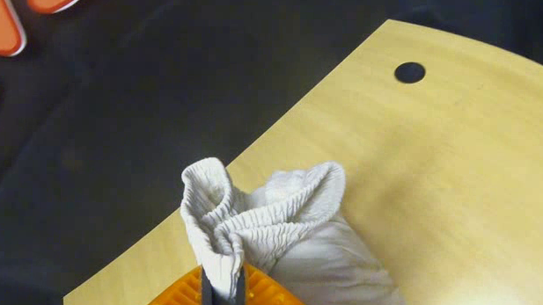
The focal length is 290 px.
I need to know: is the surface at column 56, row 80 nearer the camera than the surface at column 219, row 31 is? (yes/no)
yes
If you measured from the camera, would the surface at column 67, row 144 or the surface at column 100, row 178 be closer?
the surface at column 67, row 144
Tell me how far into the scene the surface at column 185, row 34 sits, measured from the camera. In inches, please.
14.5 inches
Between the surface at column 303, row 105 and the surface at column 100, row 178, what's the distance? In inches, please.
16.3 inches
